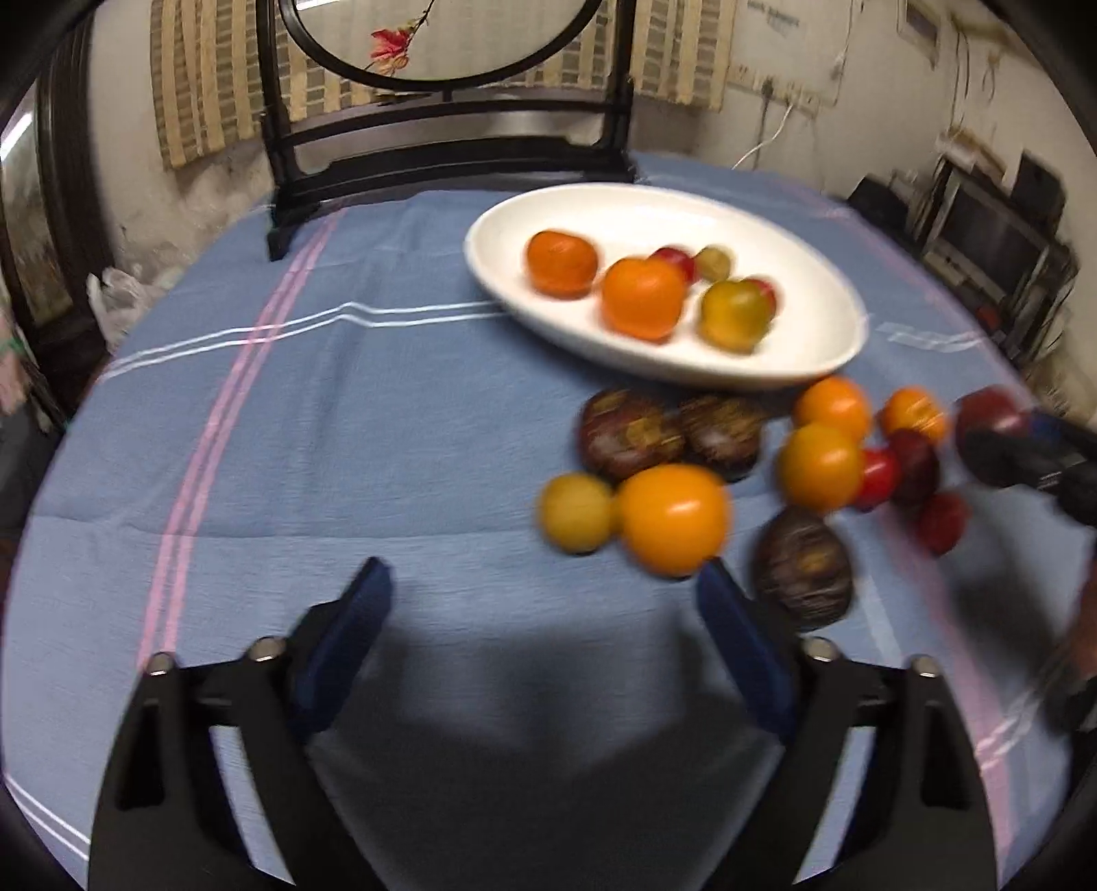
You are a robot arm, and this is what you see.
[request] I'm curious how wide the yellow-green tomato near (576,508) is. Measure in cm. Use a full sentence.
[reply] The true width of the yellow-green tomato near (576,508) is 2.5 cm.
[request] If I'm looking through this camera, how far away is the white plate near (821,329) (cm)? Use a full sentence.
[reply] From the viewpoint of this photo, the white plate near (821,329) is 21.8 cm away.
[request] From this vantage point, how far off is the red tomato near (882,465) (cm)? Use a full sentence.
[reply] The distance between the lens and the red tomato near (882,465) is 14.2 cm.
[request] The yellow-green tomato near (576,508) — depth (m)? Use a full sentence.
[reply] The depth of the yellow-green tomato near (576,508) is 0.130 m.
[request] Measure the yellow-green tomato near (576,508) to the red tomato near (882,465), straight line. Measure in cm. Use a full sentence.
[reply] The distance from the yellow-green tomato near (576,508) to the red tomato near (882,465) is 14.1 cm.
